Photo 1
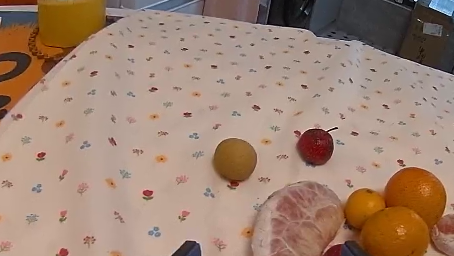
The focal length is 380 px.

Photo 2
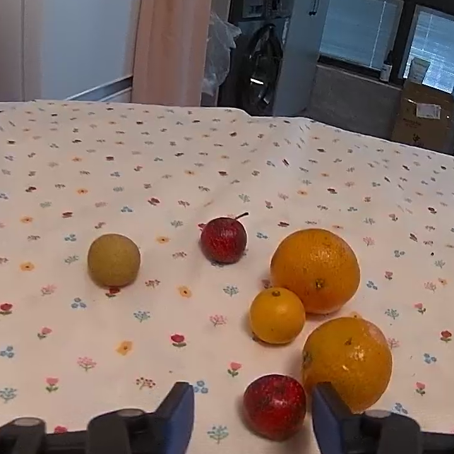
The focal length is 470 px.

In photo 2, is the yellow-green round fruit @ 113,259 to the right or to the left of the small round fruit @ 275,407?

left

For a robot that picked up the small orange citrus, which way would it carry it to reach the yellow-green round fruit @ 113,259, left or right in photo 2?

left

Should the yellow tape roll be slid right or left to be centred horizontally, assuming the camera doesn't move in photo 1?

right

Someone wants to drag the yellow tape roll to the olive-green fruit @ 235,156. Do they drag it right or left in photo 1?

right

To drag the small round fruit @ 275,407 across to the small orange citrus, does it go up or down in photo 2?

up

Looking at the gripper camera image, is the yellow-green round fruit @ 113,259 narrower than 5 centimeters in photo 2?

yes

